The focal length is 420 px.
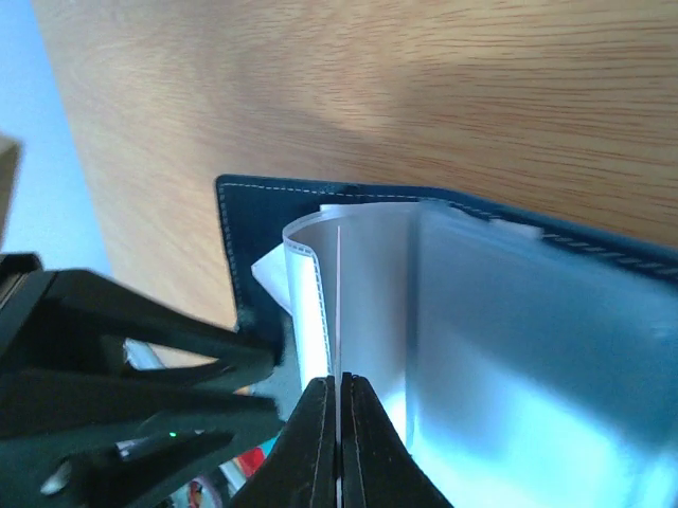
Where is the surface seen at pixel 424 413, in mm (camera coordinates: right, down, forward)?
(30, 54, 139)

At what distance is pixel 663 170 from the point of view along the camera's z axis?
0.074 meters

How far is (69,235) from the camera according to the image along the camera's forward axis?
0.626 metres

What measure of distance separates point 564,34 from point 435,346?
0.084 meters

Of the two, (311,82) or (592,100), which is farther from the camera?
(311,82)

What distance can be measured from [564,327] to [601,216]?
25mm

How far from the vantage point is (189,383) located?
0.525 feet

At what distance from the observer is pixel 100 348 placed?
14.6 centimetres

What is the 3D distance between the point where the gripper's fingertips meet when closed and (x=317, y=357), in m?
0.026

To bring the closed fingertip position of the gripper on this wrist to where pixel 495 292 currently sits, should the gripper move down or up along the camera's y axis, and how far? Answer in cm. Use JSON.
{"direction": "up", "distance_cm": 2.4}

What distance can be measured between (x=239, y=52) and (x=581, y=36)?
0.433 feet

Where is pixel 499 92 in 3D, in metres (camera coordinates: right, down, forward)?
(0.037, -0.036, 0.093)

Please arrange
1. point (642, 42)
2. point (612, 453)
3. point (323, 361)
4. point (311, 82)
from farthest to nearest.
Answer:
1. point (311, 82)
2. point (323, 361)
3. point (612, 453)
4. point (642, 42)

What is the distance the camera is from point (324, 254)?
112 mm

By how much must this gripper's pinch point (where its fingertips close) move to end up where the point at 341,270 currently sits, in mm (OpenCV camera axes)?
(1, -29, 19)

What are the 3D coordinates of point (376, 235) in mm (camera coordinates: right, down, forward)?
(11, -4, 116)

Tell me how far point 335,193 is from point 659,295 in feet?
0.283

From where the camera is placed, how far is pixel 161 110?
0.846 ft

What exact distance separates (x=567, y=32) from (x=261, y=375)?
144mm

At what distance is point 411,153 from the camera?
117mm

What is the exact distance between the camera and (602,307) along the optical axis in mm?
84

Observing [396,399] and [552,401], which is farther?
[396,399]

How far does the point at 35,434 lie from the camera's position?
0.098 metres

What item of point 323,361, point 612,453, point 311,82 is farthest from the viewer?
point 311,82

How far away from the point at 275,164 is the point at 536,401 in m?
0.127

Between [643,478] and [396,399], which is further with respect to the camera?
[396,399]

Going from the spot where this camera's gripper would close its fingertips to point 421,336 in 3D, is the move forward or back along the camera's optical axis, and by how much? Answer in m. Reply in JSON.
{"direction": "forward", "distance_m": 0.032}
